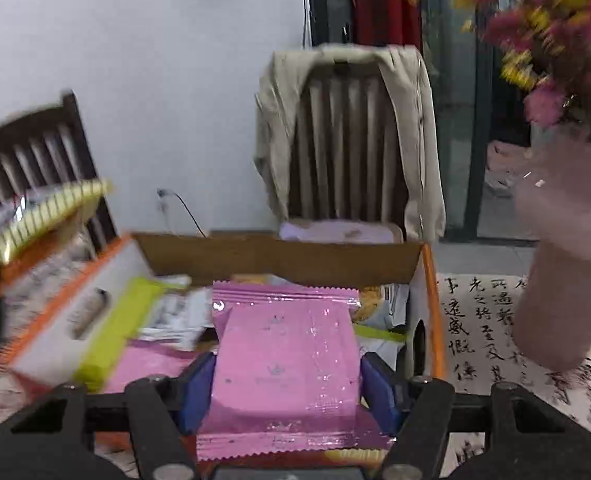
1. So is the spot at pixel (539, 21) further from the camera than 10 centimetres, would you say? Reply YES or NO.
YES
